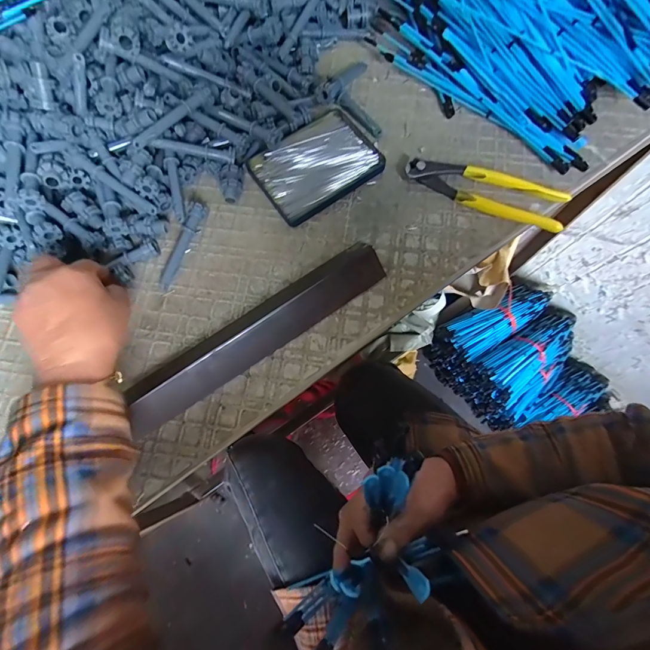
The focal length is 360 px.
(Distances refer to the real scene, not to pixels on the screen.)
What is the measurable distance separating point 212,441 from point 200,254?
0.190 meters

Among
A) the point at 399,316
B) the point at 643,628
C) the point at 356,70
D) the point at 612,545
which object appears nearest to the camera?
the point at 643,628

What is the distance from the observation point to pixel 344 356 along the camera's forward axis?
0.340m

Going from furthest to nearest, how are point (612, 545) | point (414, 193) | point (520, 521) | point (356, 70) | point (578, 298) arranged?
point (578, 298)
point (356, 70)
point (414, 193)
point (520, 521)
point (612, 545)

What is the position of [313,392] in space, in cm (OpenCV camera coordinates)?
(-3.3, 20.1, 106.6)

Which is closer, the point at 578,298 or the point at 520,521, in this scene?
the point at 520,521

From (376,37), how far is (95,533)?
1.866 feet

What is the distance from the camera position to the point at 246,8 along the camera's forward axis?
0.393m

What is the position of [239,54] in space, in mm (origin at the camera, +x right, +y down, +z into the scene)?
(-99, -312, 409)

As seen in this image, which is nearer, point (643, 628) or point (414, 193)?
point (643, 628)

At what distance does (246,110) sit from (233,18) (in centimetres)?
11.3

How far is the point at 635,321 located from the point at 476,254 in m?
0.687

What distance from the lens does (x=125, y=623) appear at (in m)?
0.206

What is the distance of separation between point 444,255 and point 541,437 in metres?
0.196

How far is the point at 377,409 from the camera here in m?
0.621

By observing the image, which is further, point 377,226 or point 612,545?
point 377,226

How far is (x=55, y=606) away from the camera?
0.182m

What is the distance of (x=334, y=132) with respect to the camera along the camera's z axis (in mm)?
409

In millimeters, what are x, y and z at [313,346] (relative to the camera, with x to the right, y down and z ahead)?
(-11, 21, 343)

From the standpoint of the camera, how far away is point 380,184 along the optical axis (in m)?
0.391

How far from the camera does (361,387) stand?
0.631m

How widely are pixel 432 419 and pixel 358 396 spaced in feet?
0.496

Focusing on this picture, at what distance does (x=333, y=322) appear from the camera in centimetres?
35.0
